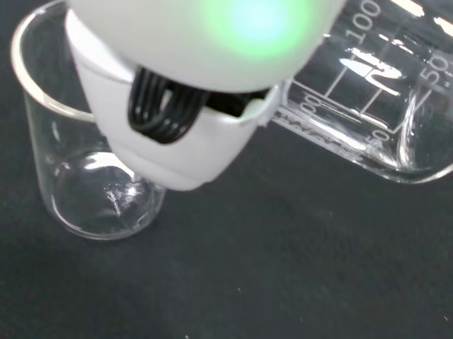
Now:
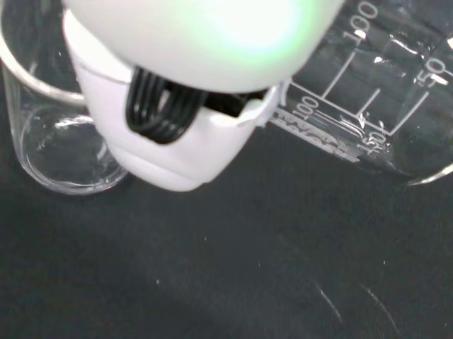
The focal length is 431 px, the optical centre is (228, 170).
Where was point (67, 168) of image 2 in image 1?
[94, 210]
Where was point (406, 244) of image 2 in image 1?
out of view
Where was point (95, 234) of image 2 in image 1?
[121, 280]
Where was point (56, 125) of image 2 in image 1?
[84, 167]
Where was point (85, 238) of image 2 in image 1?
[110, 284]
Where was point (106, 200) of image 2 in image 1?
[134, 243]
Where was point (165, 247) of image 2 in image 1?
[197, 295]
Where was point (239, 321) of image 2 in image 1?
out of view
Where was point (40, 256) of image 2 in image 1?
[61, 304]
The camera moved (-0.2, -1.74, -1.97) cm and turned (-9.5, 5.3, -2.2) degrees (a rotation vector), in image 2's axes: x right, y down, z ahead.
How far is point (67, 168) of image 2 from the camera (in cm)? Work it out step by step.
Match in image 1: (94, 210)
Lens distortion: small
With the camera's turn undone = (94, 210) rotated by (9.5, -5.3, 2.2) degrees = (49, 132)
Disparity in y = 132 - 168 = -36 px
Pixels from centre = 132 - 170 = -38 px
Depth = (focal length * move down - pixels from centre * move ahead) / disparity = (431 * (-1.74) - (-38) * (-1.97)) / (-36) = (-749.94 - 74.86) / (-36) = -824.8 / (-36) = 22.9 cm
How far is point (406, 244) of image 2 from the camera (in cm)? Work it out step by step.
Match in image 1: out of view, so can't triangulate
Depth: about 29.6 cm
